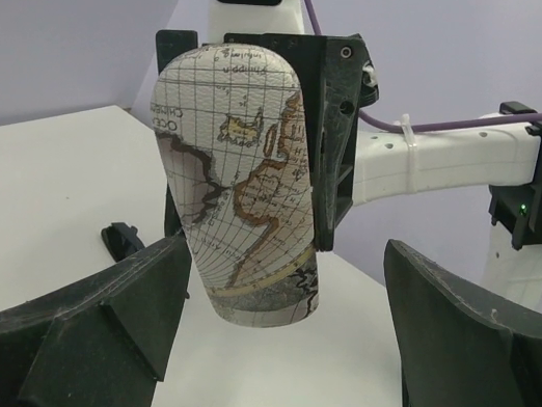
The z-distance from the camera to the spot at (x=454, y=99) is 0.702 m.
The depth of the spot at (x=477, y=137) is 0.335 m.
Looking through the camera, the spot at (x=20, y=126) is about 0.625 m away.
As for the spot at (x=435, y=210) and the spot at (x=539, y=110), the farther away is the spot at (x=435, y=210).
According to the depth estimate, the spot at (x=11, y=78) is 0.591 m from the camera.
